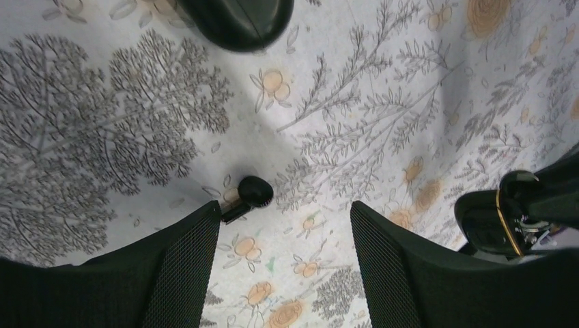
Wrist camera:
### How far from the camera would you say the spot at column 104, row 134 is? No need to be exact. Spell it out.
eleven centimetres

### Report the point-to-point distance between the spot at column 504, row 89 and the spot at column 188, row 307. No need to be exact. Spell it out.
twenty-six centimetres

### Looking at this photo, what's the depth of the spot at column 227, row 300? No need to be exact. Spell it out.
eighteen centimetres

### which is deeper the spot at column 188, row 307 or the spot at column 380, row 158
the spot at column 380, row 158

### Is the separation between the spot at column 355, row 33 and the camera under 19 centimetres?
yep

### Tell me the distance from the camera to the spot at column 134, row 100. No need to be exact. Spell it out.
eleven centimetres

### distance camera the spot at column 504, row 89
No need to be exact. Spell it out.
twenty-three centimetres

